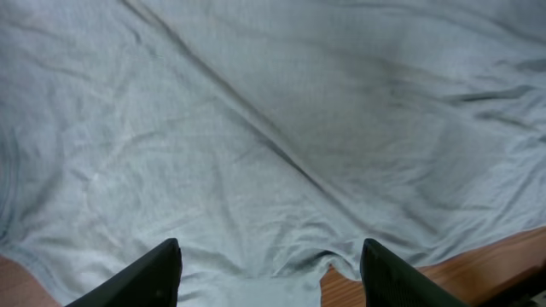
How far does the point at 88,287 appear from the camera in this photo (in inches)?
9.74

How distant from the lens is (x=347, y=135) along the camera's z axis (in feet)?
0.93

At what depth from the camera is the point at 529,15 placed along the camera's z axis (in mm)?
309

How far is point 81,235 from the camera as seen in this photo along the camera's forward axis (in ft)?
0.77

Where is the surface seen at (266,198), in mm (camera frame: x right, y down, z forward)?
(-7, 44, 276)

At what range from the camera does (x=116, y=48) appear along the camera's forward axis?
0.669 ft

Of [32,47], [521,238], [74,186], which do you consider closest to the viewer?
[32,47]

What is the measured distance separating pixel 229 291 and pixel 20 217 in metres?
0.20

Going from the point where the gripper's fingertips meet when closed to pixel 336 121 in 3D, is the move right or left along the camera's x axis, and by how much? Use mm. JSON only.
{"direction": "right", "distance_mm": 64}

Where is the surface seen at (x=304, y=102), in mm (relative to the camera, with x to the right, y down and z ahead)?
(30, -48, 259)

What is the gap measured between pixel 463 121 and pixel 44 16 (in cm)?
40.9

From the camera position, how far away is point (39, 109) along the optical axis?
0.20 metres

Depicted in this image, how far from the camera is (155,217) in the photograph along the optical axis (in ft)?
0.81

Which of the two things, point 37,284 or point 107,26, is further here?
point 37,284

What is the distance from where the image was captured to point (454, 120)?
0.32m

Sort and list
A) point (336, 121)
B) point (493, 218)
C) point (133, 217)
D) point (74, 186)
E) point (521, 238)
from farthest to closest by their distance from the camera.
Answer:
point (521, 238) > point (493, 218) > point (336, 121) > point (133, 217) > point (74, 186)

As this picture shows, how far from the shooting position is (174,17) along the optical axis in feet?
0.69

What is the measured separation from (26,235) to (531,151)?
22.74 inches

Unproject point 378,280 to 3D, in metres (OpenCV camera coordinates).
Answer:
(0.031, 0.037, 0.081)

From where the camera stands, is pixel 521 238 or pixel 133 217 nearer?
pixel 133 217

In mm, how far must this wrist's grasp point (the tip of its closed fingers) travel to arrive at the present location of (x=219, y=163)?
165

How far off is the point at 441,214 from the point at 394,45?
228mm

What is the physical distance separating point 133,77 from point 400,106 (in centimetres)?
25.5

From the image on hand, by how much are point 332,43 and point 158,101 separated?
16.0cm

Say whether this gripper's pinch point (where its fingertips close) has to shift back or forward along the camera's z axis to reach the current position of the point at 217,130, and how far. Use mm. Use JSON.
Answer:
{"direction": "forward", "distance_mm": 148}

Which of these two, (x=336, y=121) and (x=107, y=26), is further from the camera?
(x=336, y=121)

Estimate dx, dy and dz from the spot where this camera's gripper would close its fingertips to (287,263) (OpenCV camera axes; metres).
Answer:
(0.017, 0.088, 0.211)
